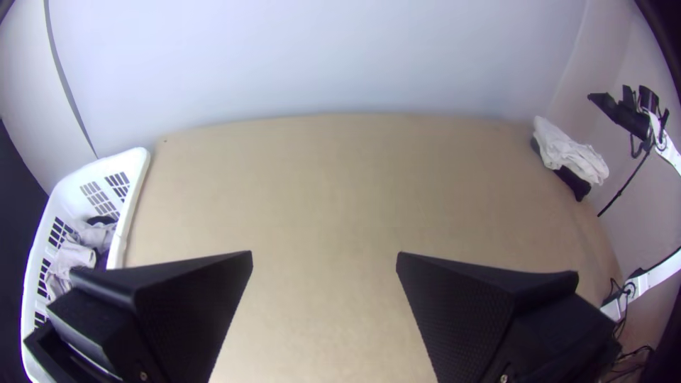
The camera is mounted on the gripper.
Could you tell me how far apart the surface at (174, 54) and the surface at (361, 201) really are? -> 53.3 cm
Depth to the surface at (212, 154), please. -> 42.5 cm
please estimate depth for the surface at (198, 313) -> 6.2 cm
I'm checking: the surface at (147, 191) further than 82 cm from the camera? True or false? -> False
